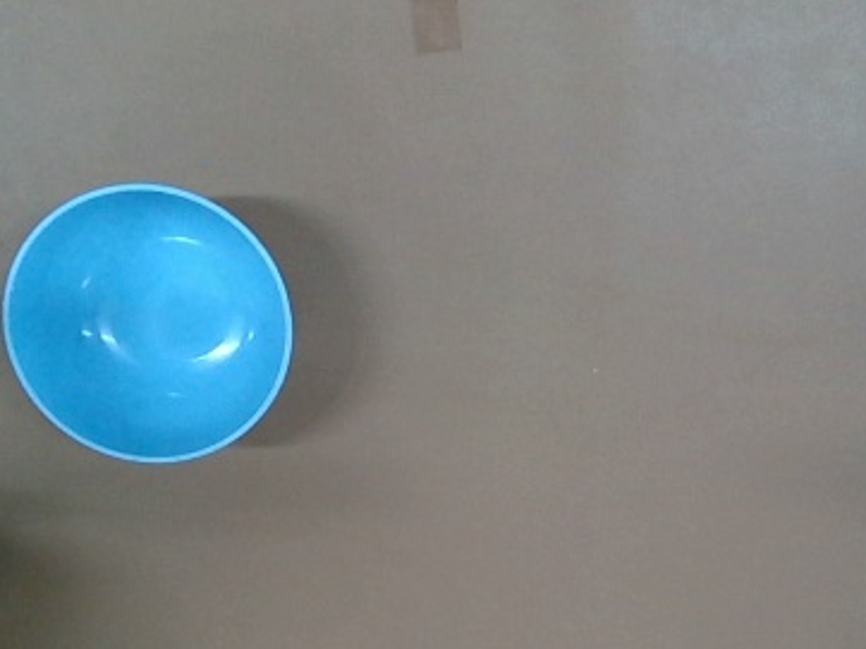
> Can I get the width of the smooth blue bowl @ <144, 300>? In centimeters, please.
13cm
